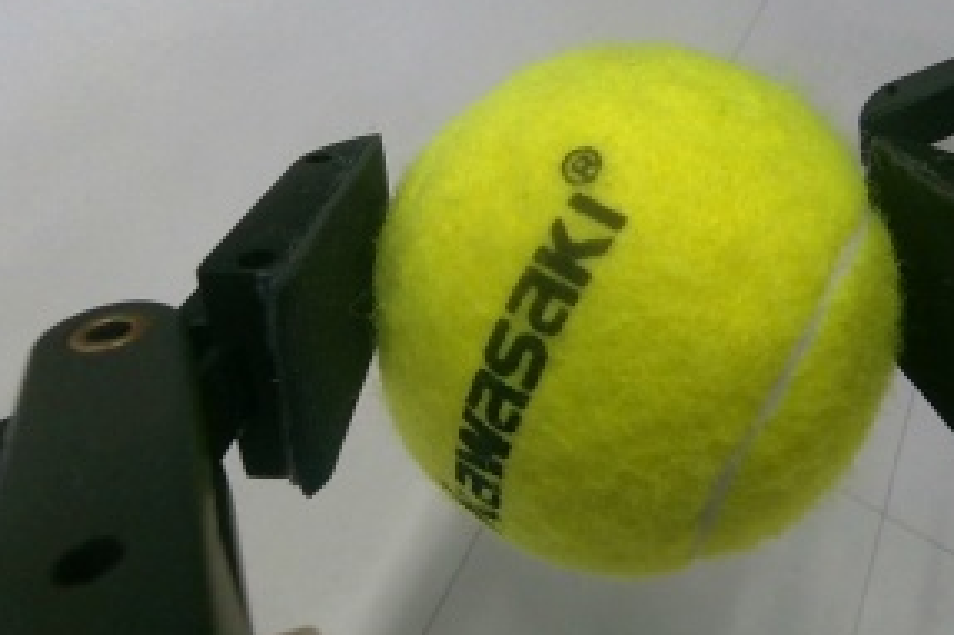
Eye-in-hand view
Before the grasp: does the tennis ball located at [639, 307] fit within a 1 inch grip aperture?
No.
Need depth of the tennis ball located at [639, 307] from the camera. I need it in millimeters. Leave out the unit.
61
